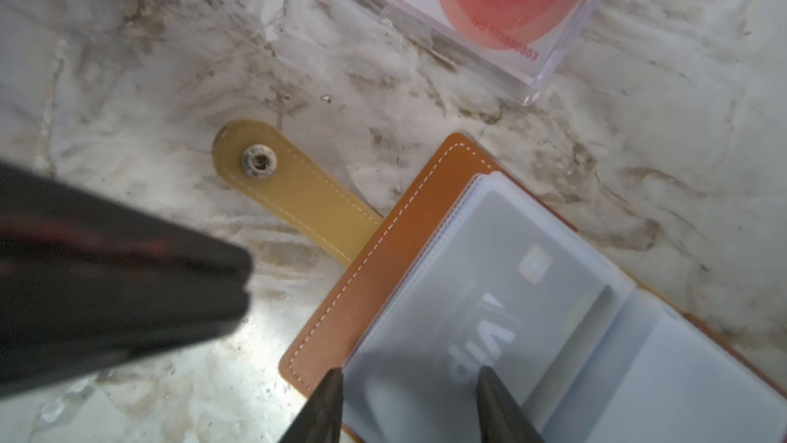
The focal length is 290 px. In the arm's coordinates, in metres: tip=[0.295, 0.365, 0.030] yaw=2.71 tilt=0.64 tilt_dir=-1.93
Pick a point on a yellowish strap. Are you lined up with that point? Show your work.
Yellowish strap: pixel (299, 192)
Where the gripper would land if lowered straight down: (407, 382)
Gap right in the image ~ -0.041 m
Gap up in the image ~ 0.061 m
Image right, in the arm's axes = (cos(yaw), sin(yaw)) = (cos(2.71), sin(2.71)) = (-0.908, 0.418)
Image up, in the arm's axes = (-sin(yaw), cos(yaw)) = (-0.418, -0.908)
Move = gap right * image right + gap up * image up = -0.041 * (-0.908, 0.418) + 0.061 * (-0.418, -0.908) = (0.012, -0.073) m
New position = tip + move = (0.295, 0.365) + (0.012, -0.073) = (0.307, 0.292) m
Distance to move = sqrt(0.012**2 + (-0.073)**2) = 0.074 m
Lined up (within 0.02 m)? 0.074 >= 0.02, so no
